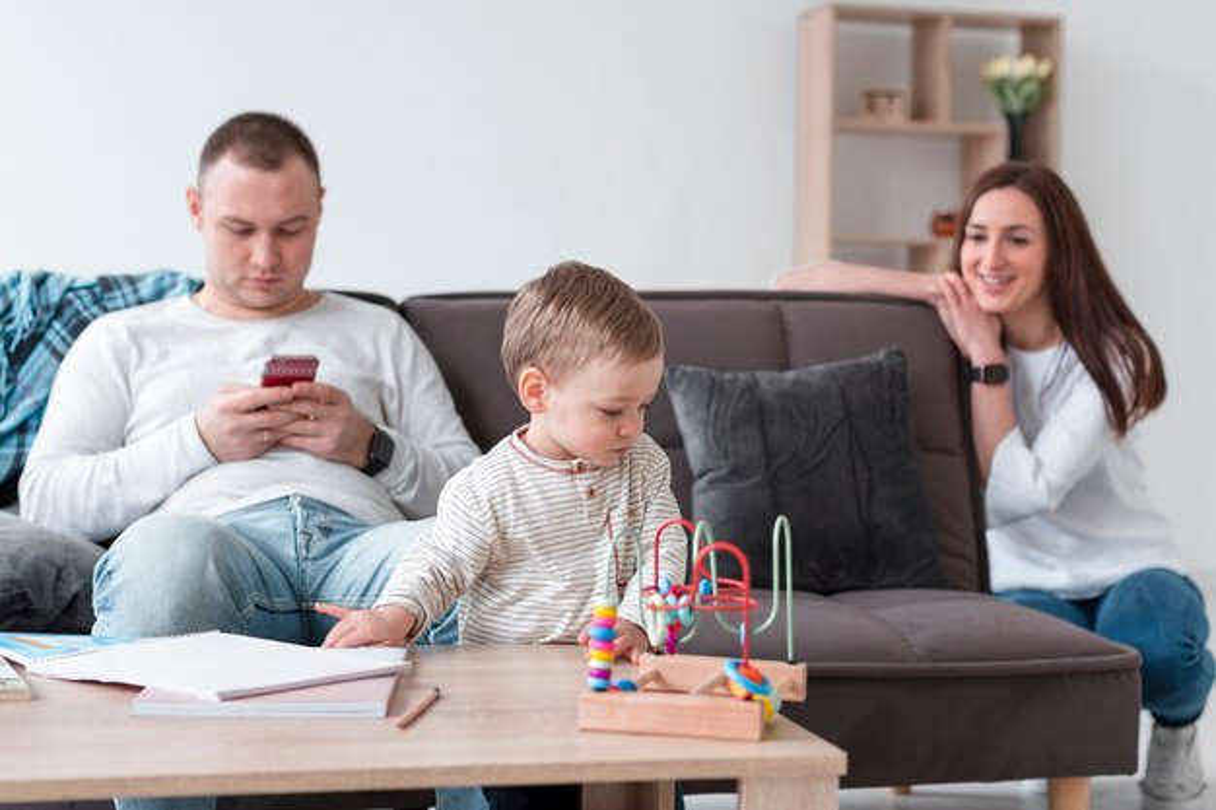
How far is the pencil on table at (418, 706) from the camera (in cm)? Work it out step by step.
Opposite edges: (396, 728), (440, 690)
Real span ~ 4.5 cm
Span in the image = sqrt((440 - 396)**2 + (728 - 690)**2) = 58 px
Focal length ~ 1650 px
Depth = focal length * real span / span in the image = 1650 * 4.5 / 58 = 128.0 cm
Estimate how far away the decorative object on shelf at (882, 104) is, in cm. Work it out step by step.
Opposite edges: (862, 103), (909, 103)
Real span ~ 16.3 cm
Span in the image = 909 - 862 = 47 px
Depth = focal length * real span / span in the image = 1650 * 16.3 / 47 = 572.2 cm
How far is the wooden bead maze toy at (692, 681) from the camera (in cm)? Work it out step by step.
Opposite edges: (578, 698), (805, 696)
Real span ~ 17.7 cm
Span in the image = sqrt((805 - 578)**2 + (698 - 696)**2) = 227 px
Depth = focal length * real span / span in the image = 1650 * 17.7 / 227 = 128.7 cm
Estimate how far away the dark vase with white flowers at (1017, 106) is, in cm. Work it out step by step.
Opposite edges: (1019, 54), (1019, 160)
Real span ~ 36.2 cm
Span in the image = 160 - 54 = 106 px
Depth = focal length * real span / span in the image = 1650 * 36.2 / 106 = 563.5 cm
